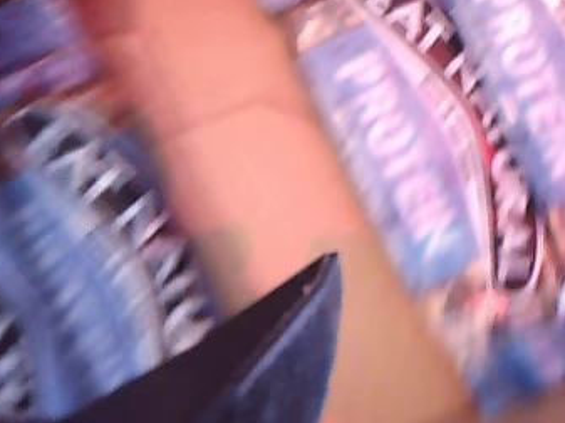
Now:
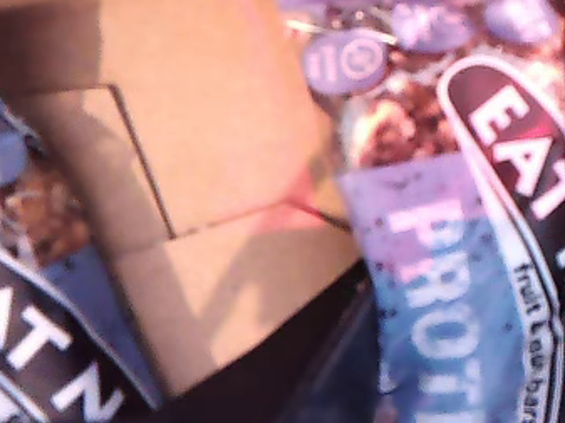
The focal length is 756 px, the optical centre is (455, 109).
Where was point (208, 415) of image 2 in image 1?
on the gripper
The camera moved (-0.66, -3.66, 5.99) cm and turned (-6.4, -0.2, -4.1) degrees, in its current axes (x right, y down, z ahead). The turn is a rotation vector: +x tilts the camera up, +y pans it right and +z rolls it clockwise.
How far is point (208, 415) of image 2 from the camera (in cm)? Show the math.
Match in image 1: it moves with the camera, so can't triangulate
Depth by eye ~ 8.1 cm
